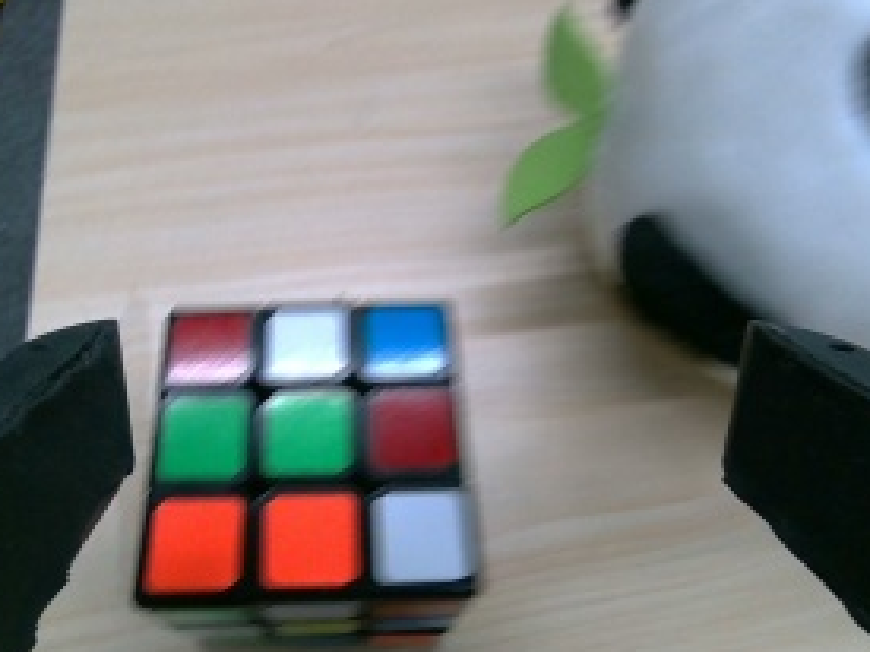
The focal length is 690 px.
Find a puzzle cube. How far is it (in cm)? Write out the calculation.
Position in the image: (311, 530)
Endpoints: (150, 473), (463, 473)
Apparent size = 463 − 150 = 313 px
True size ≈ 5.4 cm
Depth = focal length × true size / apparent size = 690 × 5.4 / 313 = 11.9 cm
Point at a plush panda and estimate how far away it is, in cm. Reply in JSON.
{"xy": [814, 194], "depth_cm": 12.8}
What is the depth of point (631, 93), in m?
0.16
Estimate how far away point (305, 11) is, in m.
0.28
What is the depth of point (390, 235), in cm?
21.6
